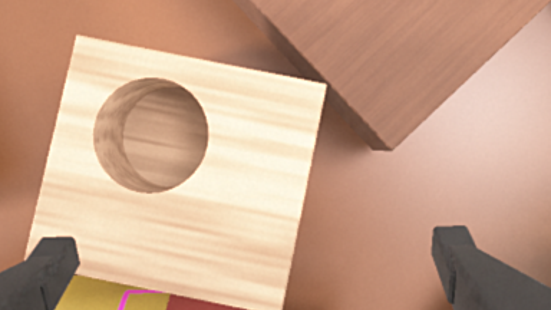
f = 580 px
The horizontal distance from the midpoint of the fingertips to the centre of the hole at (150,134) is 0.040 metres.
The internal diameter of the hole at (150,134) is 0.032 metres.
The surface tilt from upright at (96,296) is 25 deg.
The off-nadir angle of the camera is 3 deg.
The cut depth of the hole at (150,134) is 0.027 metres.
